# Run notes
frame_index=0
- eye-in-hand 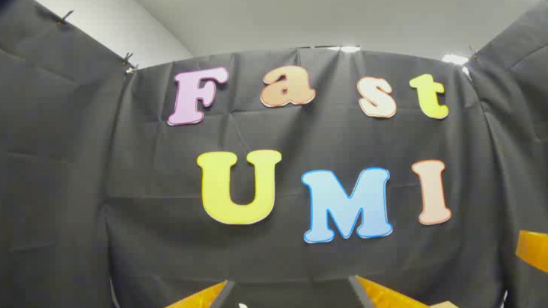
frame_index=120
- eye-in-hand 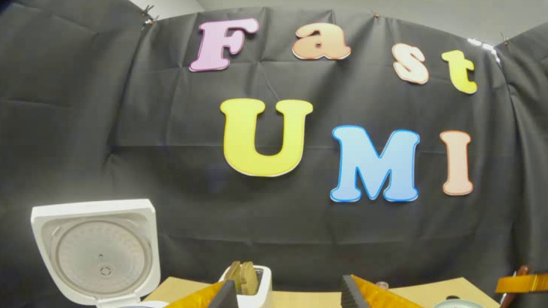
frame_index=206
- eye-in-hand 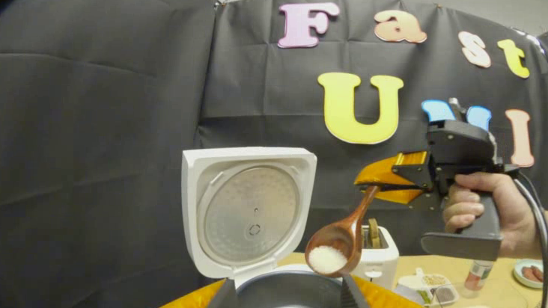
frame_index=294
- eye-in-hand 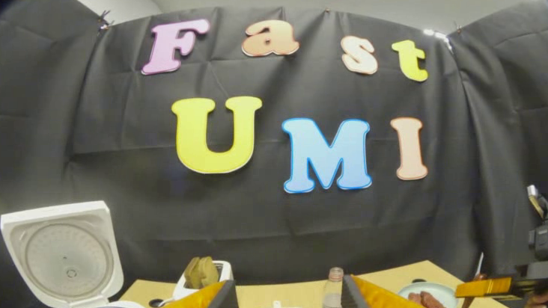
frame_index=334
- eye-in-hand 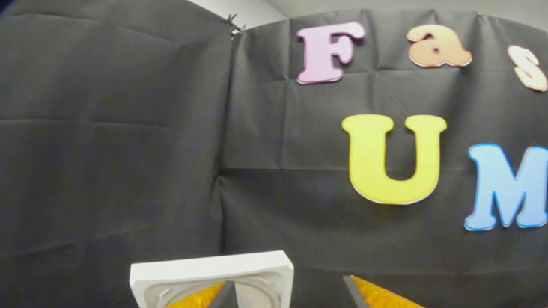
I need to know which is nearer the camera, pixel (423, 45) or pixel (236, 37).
pixel (423, 45)

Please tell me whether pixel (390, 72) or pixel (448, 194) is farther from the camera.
pixel (390, 72)

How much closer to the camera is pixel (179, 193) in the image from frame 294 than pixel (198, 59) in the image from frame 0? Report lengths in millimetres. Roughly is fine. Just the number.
335

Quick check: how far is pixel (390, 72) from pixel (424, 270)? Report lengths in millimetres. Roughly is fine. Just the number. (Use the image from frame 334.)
825

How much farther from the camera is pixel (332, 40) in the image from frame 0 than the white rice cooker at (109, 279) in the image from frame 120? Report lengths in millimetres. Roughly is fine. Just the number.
2069

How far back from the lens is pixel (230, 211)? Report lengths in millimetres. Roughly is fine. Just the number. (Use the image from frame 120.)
883

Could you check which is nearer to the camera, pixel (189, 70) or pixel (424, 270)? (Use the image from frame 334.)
pixel (424, 270)

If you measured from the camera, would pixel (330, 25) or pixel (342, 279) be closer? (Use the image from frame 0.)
pixel (342, 279)

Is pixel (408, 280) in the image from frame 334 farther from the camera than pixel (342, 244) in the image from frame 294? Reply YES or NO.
NO.

